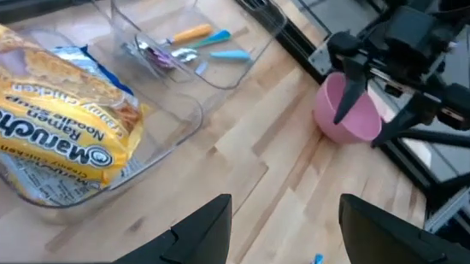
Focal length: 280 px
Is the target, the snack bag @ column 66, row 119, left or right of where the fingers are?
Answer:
Left.
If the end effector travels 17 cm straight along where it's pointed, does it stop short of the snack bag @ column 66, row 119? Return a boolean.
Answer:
False
